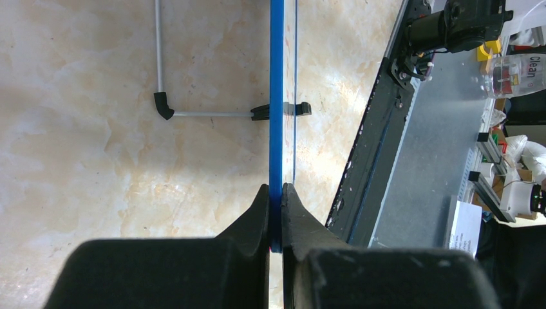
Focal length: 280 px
Q1. How much more forward travel do the fingers need to be level with the small blue-rimmed glossy white whiteboard at (276,96)? In centimeters, please. Just the number.
A1. 1.9

